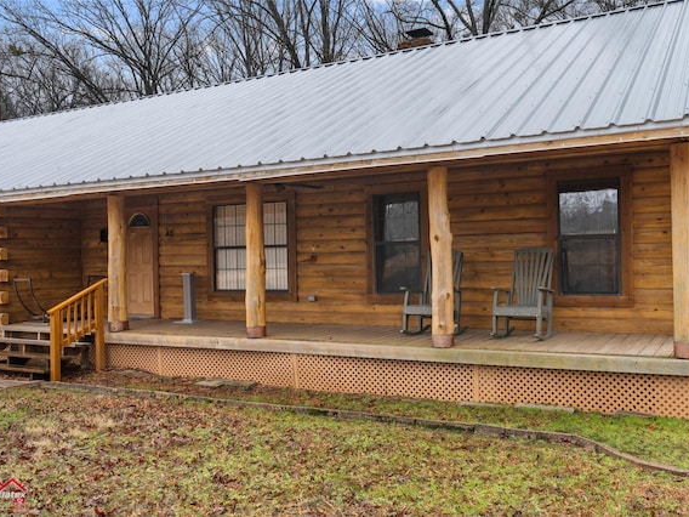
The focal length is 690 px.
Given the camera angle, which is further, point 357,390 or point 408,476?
point 357,390

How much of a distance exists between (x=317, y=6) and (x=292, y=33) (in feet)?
4.60

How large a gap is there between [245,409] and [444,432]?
2236 millimetres

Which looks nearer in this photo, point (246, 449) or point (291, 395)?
point (246, 449)

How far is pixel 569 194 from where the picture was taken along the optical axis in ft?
27.2

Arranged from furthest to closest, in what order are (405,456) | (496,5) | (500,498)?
(496,5), (405,456), (500,498)

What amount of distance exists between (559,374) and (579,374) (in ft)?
0.61

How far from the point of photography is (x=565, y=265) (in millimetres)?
8288

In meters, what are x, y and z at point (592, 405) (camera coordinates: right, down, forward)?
(2.41, 1.43, 6.71)

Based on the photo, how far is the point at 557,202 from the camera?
27.2ft

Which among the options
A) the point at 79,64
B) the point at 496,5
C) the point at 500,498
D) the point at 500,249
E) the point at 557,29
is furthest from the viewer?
the point at 79,64

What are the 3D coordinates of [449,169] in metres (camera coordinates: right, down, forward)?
(1.34, -1.14, 8.87)

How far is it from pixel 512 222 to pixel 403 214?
60.5 inches

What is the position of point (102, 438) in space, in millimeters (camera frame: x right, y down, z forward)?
(-2151, 1601, 6191)

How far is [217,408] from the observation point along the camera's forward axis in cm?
733

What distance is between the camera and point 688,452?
537cm

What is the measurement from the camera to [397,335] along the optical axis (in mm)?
8524

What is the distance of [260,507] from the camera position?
4.42 m

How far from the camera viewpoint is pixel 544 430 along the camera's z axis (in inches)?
237

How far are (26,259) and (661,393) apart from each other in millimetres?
9912

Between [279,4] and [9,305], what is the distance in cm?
1839

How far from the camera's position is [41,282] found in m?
12.1
